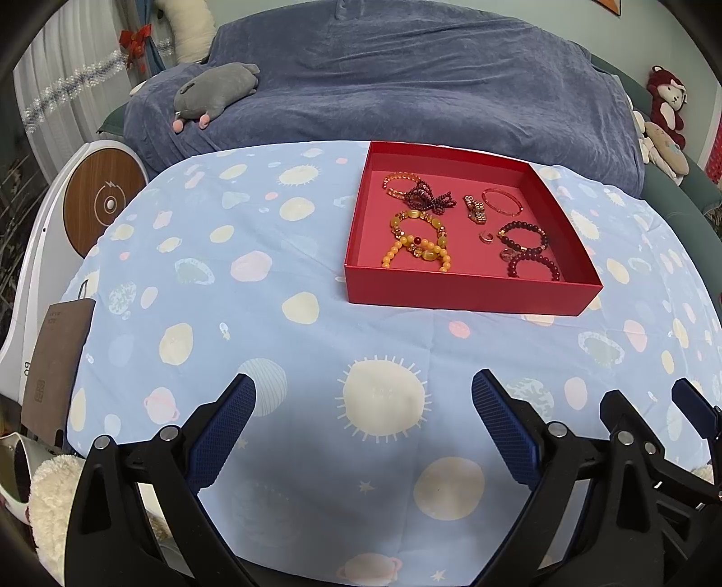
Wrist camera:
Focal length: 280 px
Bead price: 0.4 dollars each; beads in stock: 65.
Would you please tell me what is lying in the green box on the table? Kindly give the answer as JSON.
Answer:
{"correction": "The box is red, not green.", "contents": "bracelets and other small accessories"}
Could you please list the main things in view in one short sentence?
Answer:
In view are an open box of bracelets, a patterned cloth, a covered sofa, some plush toys, a curtain and black gripper jaws.
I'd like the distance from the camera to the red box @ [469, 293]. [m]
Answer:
In this image, the depth of the red box @ [469, 293] is roughly 0.213 m.
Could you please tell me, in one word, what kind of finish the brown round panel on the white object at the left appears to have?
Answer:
Woodgrain
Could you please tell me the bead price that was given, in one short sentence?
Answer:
The bead price given is 0.4 dollars each.
